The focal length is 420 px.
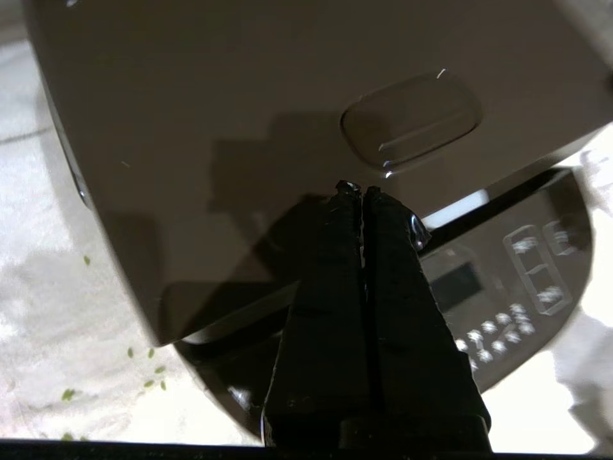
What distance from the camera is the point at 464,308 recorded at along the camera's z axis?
20.3cm

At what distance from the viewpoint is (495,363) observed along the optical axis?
0.201 meters

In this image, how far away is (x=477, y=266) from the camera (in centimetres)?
20.8

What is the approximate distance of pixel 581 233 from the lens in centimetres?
22.5

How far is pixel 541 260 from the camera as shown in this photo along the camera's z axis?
0.216 m

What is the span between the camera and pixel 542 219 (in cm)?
22.2

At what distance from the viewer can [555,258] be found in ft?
0.716

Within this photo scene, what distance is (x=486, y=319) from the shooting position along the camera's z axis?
20.4 centimetres

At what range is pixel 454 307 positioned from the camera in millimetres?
202
